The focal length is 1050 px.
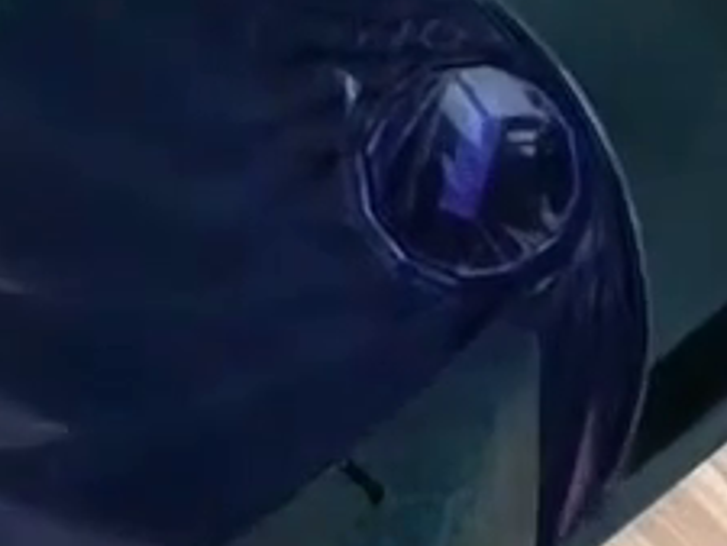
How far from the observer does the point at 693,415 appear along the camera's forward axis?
0.843 feet

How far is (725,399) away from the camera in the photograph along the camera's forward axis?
9.99 inches

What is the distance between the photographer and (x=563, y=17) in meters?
0.258

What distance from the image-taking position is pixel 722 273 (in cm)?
25.9

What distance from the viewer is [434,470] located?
74 mm
